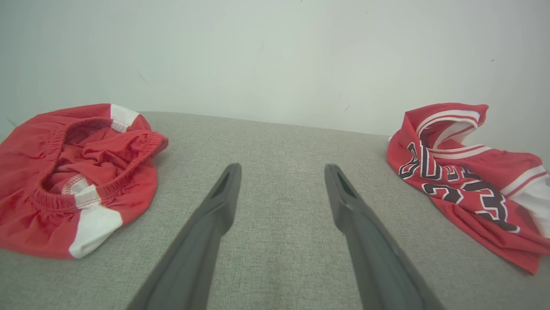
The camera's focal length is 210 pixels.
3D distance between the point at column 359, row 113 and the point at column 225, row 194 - 0.63 m
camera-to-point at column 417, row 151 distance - 0.29 m
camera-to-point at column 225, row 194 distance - 0.08 m
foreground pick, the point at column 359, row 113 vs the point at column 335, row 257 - the point at column 335, row 257
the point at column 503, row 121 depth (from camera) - 0.65 m
